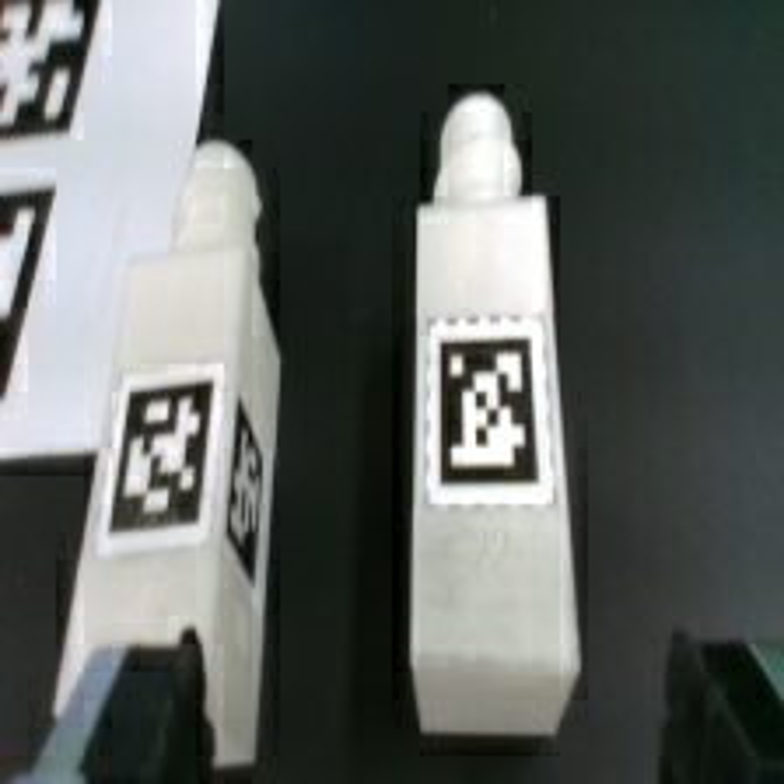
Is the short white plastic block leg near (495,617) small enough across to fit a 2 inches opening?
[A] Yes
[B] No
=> A
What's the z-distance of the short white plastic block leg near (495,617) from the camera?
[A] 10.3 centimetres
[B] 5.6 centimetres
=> A
